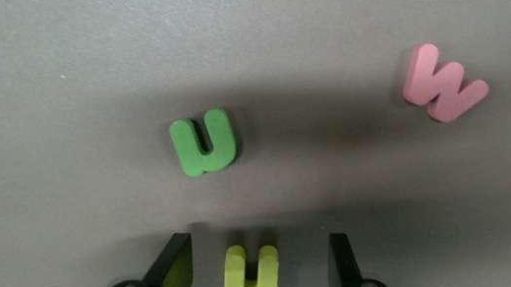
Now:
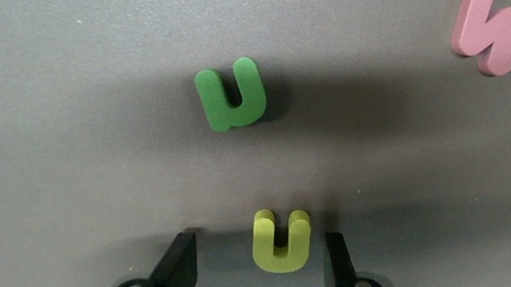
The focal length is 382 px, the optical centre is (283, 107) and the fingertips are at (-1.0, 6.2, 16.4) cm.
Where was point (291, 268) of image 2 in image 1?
out of view
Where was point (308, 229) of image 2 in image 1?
[276, 264]
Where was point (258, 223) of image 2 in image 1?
[229, 259]
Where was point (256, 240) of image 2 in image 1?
[228, 275]
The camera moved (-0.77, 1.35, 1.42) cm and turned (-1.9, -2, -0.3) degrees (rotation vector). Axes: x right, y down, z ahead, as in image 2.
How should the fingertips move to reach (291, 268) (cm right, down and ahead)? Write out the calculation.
In image 1: out of view, so can't triangulate
Depth by eye ≈ 15.4 cm
Right of the camera = (x - centre x) × depth / focal length = (291 - 283) × 15.4 / 382 = 0.3 cm
Down from the camera = (y - centre y) × depth / focal length = (268 - 107) × 15.4 / 382 = 6.5 cm
Offset = (right, down, depth) - fingertips = (0.3, 6.5, 15.4) - (-1.0, 6.2, 16.4) = (1.3, 0.3, -1.0) cm
Between the fingers? yes
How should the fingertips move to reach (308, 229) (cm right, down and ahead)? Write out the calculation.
In image 1: (276, 264)
Lens distortion: small
Corrected for the turn = (276, 264) rotated by (1.9, 2, 0.3) degrees = (289, 249)
Disparity in y = 249 - 229 = 20 px
Pixels from centre = 249 - 107 = 142 px
Depth = (focal length × move down - pixels from centre × move ahead) / disparity = (382 × 1.35 - 142 × 1.42) / 20 = (515.7 - 201.64) / 20 = 314.06 / 20 = 15.7 cm
Right of the camera = (x - centre x) × depth / focal length = (308 - 283) × 15.7 / 382 = 1.0 cm
Down from the camera = (y - centre y) × depth / focal length = (229 - 107) × 15.7 / 382 = 5.0 cm
Offset = (right, down, depth) - fingertips = (1.0, 5.0, 15.7) - (-1.0, 6.2, 16.4) = (2.0, -1.2, -0.7) cm
Between the fingers? maybe
